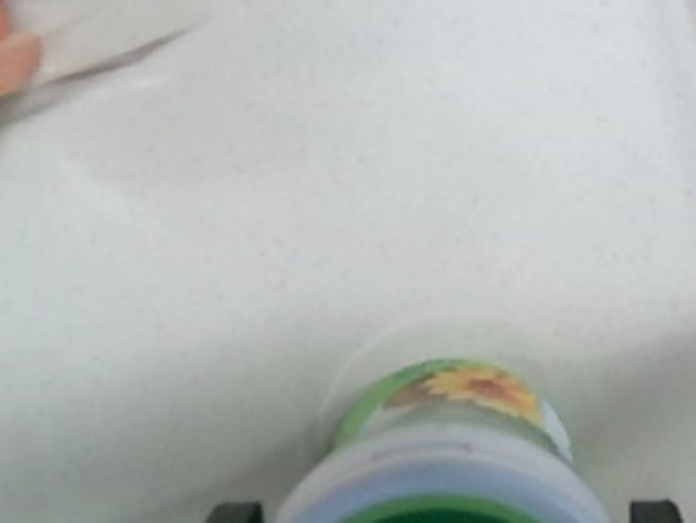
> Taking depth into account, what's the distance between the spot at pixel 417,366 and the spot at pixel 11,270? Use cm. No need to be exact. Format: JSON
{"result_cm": 8}
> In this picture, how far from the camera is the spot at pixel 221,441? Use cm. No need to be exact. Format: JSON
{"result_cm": 21}
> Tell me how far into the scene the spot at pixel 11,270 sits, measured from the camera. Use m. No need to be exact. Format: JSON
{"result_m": 0.21}
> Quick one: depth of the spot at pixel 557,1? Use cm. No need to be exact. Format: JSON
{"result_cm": 20}
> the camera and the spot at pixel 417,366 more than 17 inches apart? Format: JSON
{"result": false}
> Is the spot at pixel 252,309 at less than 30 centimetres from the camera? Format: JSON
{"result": true}
